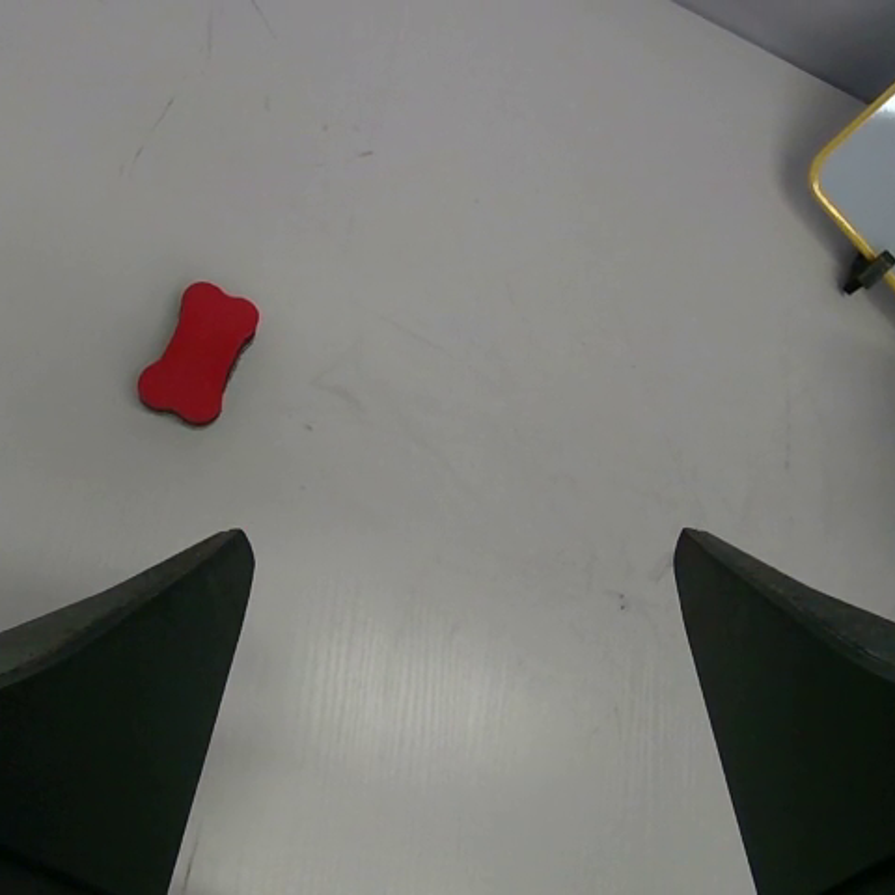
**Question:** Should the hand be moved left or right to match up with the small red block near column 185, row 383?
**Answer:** Left

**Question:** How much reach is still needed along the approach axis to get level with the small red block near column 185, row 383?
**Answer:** 18 cm

